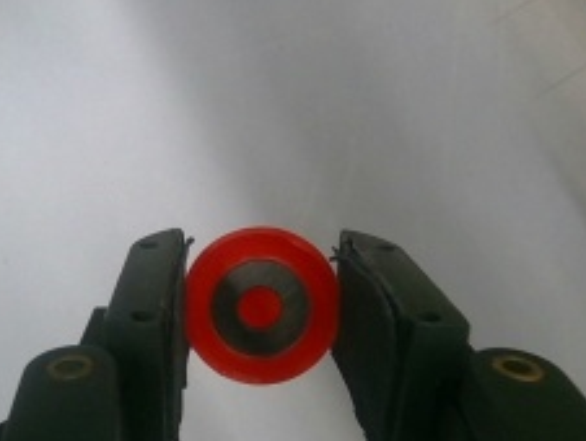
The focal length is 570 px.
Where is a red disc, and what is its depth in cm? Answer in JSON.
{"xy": [250, 245], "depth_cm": 8.8}
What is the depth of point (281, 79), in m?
0.202
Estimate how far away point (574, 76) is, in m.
0.199
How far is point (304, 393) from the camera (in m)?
0.190
